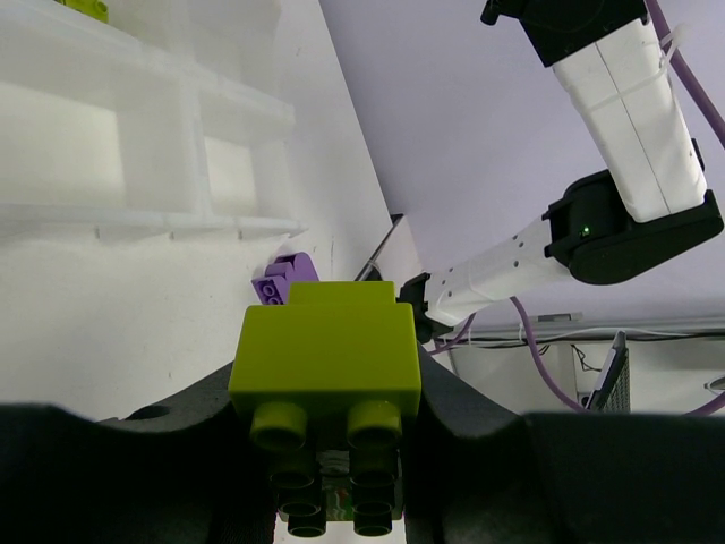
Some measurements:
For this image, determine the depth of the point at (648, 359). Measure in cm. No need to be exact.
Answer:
Around 97 centimeters.
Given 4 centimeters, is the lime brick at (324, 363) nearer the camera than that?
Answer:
No.
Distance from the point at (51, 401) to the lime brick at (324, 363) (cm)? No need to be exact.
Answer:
Best guess: 31 centimeters.
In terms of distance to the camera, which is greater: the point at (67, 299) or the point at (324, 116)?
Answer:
The more distant is the point at (324, 116).
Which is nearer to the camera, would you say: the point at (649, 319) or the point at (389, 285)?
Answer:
The nearer one is the point at (389, 285).
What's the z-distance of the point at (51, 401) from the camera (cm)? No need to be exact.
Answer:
It's roughly 30 centimeters from the lens.
